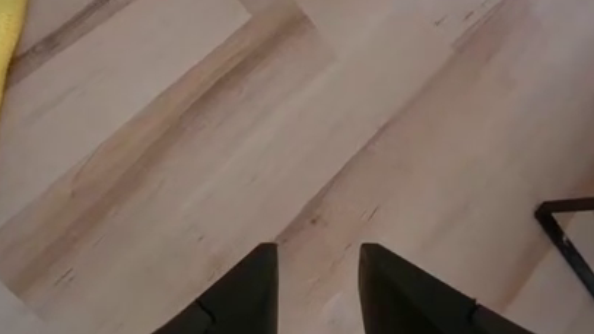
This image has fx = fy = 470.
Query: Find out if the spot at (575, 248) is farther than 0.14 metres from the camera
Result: Yes
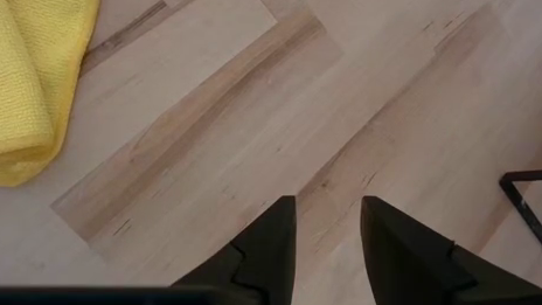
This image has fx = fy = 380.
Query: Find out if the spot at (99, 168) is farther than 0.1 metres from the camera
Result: Yes
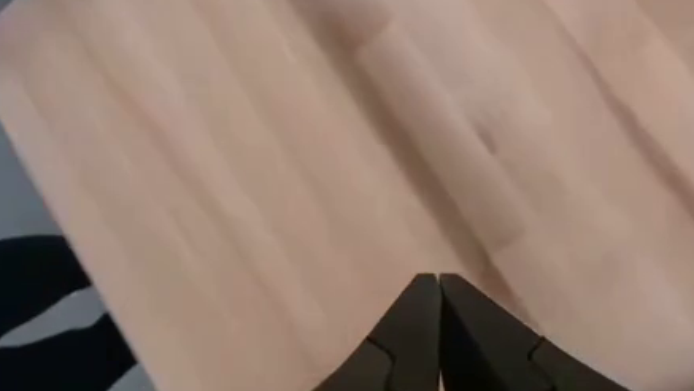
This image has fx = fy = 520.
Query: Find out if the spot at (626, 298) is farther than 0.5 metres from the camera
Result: No
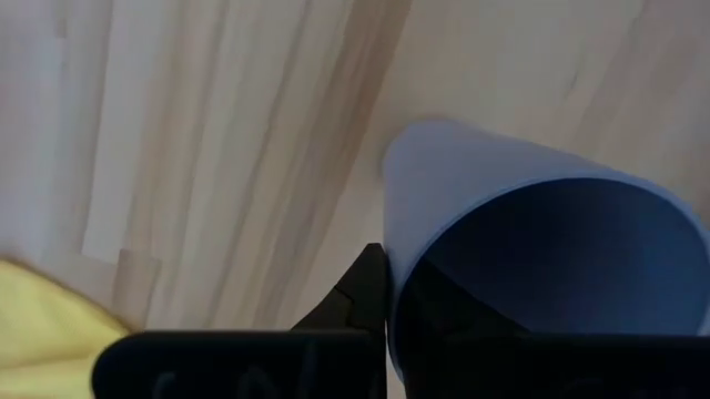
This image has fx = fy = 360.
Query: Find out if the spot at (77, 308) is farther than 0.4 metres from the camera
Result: No
